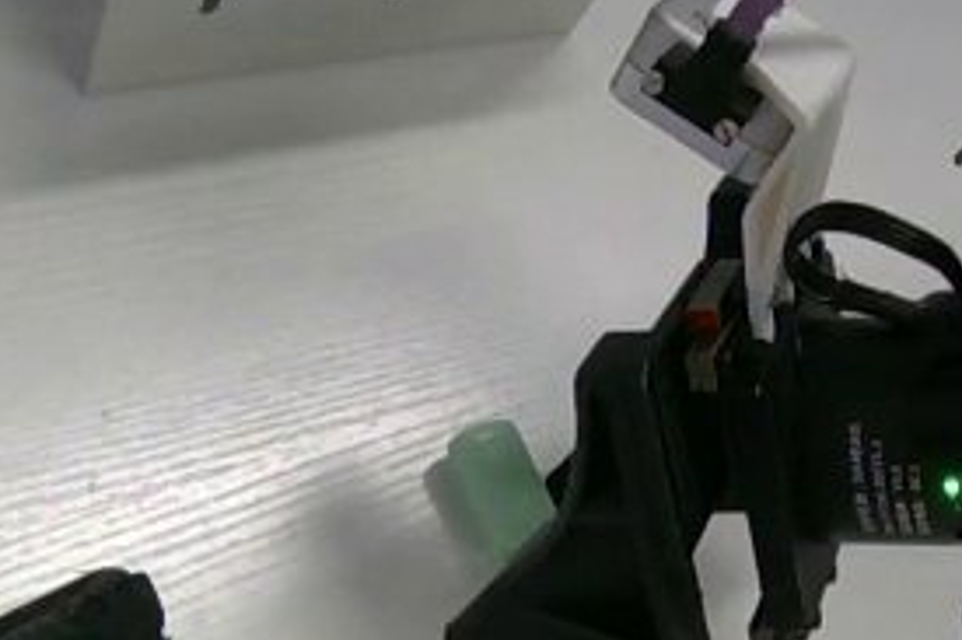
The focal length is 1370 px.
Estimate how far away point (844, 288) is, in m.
0.325
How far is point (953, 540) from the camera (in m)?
0.318
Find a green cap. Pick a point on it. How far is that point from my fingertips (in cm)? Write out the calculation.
Where the fingertips would meet: pixel (561, 595), depth ≈ 14.9 cm
Green cap: pixel (491, 491), depth ≈ 41.1 cm
Forward = object depth - fingertip depth = 41.1 - 14.9 = 26.2 cm
Right of the fingertips ≈ -3.1 cm
Down from the fingertips ≈ -0.3 cm
Distance = sqrt(forward^2 + right^2 + down^2) = sqrt(26.2^2 + (-3.1)^2 + (-0.3)^2) = 26.4 cm
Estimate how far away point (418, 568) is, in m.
0.402
